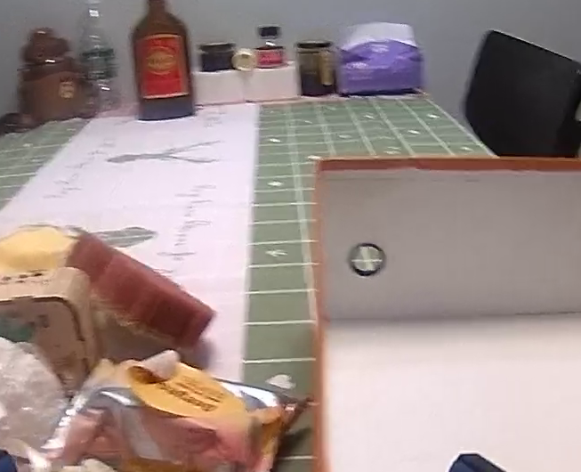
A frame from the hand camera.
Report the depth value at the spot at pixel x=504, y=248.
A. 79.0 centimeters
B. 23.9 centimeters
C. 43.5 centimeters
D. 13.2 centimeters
C
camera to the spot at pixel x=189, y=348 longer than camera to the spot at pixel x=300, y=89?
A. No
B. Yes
A
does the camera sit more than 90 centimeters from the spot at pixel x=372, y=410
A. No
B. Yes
A
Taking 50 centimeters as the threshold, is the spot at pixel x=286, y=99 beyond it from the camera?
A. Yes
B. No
A
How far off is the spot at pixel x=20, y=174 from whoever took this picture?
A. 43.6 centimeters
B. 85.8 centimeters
B
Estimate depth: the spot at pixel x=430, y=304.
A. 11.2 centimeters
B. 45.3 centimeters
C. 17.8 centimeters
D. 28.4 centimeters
B
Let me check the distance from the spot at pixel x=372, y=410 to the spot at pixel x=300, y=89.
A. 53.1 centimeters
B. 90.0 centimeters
B
